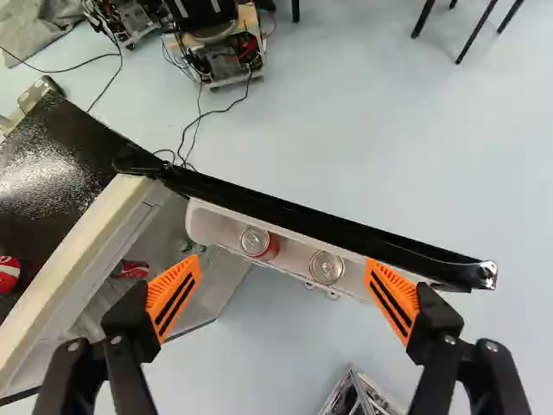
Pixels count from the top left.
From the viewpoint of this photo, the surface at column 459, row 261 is 0.217 meters away.
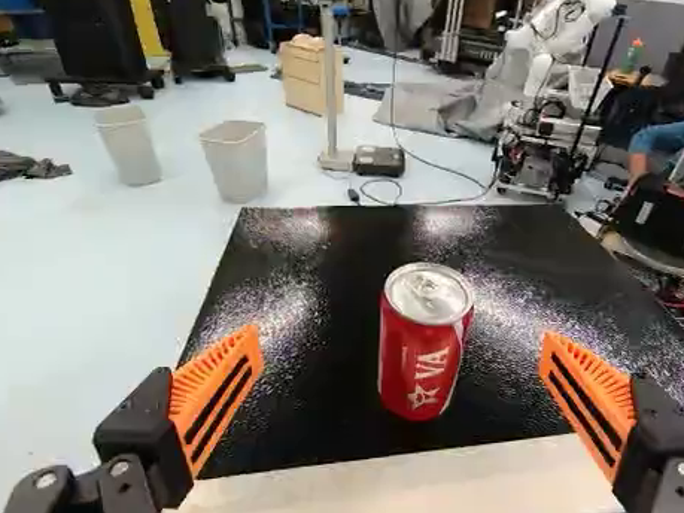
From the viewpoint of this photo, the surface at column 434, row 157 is 2.703 meters away.
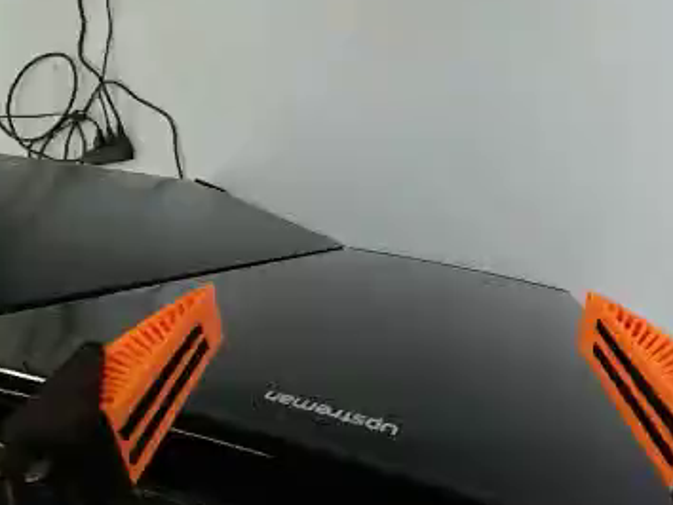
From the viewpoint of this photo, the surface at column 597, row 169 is 0.823 meters away.
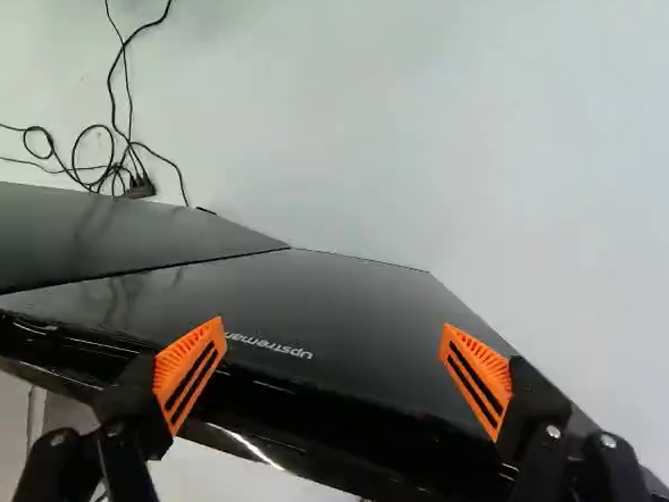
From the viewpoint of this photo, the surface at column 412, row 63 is 0.853 meters away.
